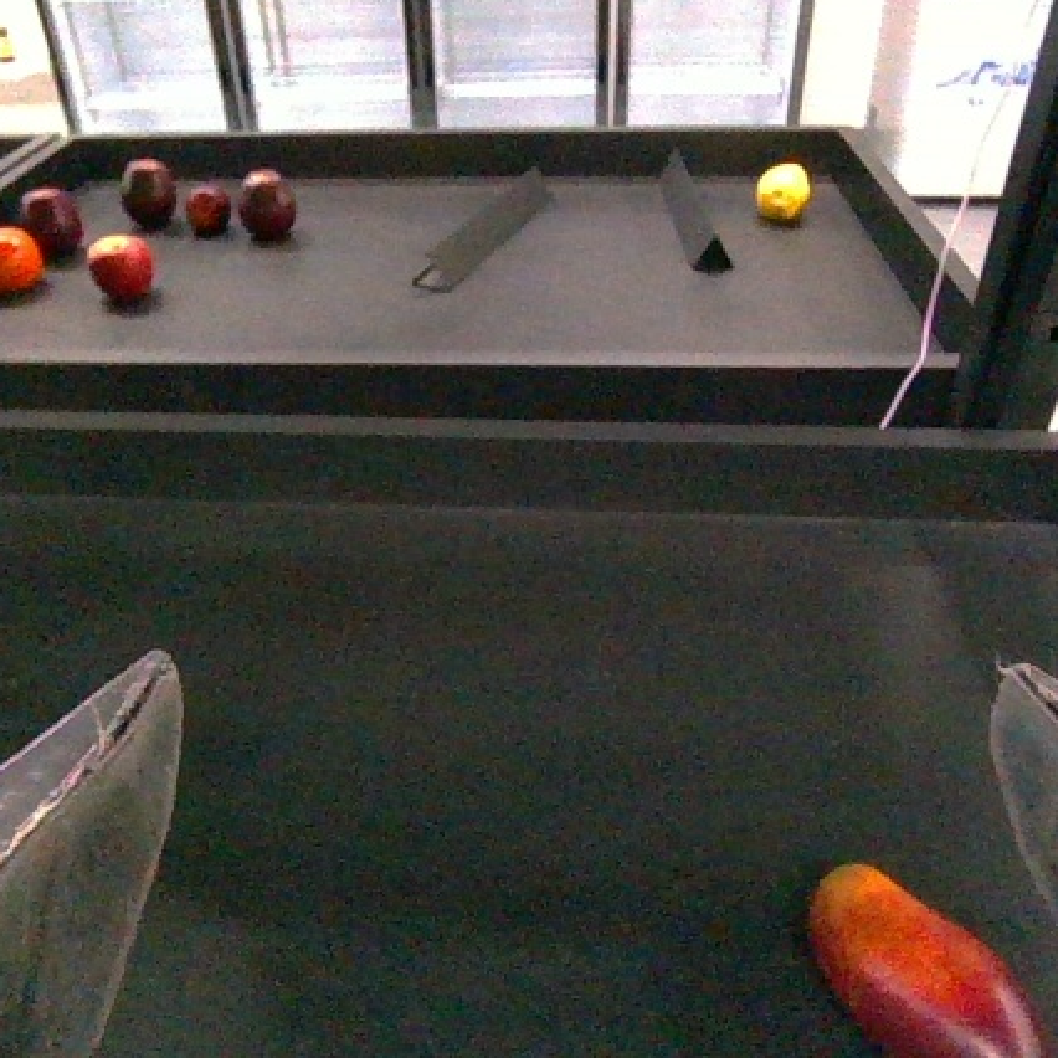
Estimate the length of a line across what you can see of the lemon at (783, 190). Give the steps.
Real span ~ 8.3 cm
Endpoints: (783, 162), (783, 224)
Span in the image = 224 - 162 = 62 px
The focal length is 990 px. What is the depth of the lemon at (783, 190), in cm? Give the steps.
Distance = focal length * real span / span in the image = 990 * 8.3 / 62 = 132.5 cm
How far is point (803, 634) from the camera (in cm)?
68.1
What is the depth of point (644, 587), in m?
0.73
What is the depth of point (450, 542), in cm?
77.9
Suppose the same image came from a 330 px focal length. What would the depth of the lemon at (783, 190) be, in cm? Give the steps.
Distance = focal length * real span / span in the image = 330 * 8.3 / 62 = 44.2 cm
